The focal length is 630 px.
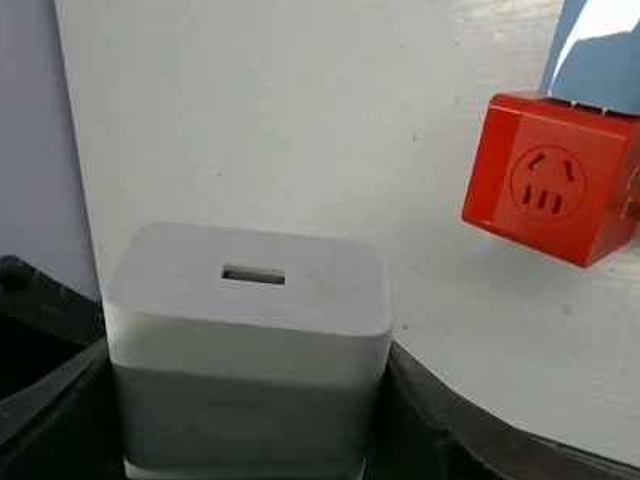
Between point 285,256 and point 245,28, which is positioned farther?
point 245,28

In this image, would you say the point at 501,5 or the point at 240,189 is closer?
the point at 501,5

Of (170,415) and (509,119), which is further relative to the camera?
(509,119)

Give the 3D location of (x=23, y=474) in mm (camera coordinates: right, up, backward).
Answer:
(-43, -34, -86)

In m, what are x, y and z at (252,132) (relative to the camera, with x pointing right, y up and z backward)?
(-0.050, 0.079, -0.463)

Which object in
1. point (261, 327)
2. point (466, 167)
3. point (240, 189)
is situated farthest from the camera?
point (240, 189)

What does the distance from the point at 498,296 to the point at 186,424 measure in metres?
0.27

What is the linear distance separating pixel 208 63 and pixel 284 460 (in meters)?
0.40

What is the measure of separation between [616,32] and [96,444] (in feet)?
0.76

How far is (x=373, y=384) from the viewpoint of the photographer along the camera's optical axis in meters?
0.12

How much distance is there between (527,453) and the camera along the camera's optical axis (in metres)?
0.08

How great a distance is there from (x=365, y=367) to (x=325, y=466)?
28 mm

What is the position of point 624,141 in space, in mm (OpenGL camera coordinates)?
(112, 36, -242)

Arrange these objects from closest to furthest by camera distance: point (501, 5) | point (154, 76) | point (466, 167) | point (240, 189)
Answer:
point (501, 5) < point (466, 167) < point (240, 189) < point (154, 76)

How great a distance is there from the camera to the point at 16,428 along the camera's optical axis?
0.286ft

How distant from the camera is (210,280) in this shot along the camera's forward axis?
0.12 meters

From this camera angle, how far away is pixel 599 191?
0.25 metres

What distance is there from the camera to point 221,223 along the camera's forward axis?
509mm

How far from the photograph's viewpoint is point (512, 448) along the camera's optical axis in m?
0.08

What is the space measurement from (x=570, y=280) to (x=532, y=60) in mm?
111

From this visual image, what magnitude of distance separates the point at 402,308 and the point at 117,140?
0.34 metres

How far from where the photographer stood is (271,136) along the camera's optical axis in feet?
1.48

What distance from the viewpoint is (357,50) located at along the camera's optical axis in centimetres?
38.6
